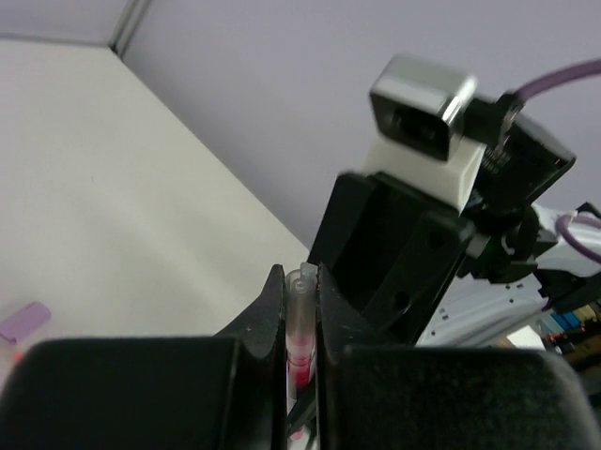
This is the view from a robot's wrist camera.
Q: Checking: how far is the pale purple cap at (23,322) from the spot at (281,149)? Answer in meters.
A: 0.558
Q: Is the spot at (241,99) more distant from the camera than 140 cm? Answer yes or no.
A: no
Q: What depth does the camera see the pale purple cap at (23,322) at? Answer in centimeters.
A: 34.2
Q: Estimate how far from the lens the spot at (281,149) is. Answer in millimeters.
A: 790
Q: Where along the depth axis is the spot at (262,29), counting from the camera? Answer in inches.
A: 28.0
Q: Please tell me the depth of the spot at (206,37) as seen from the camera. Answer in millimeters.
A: 751
